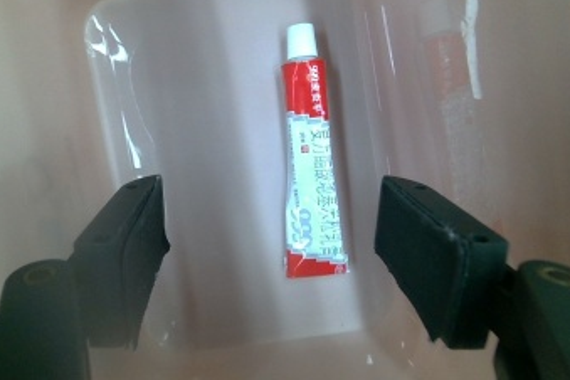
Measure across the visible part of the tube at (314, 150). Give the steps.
Real size ≈ 12.7 cm
Edges: (312, 32), (317, 276)
Size in the image = √((317 − 312)² + (276 − 32)²) = 244 px
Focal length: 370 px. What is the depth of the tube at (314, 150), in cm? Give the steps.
Distance = focal length × real size ÷ size in the image = 370 × 12.7 ÷ 244 = 19.3 cm
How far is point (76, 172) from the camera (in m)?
0.175
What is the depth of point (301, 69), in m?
0.183
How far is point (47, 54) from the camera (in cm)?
16.9
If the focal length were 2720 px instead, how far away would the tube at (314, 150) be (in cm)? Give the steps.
Distance = focal length × real size ÷ size in the image = 2720 × 12.7 ÷ 244 = 141.6 cm
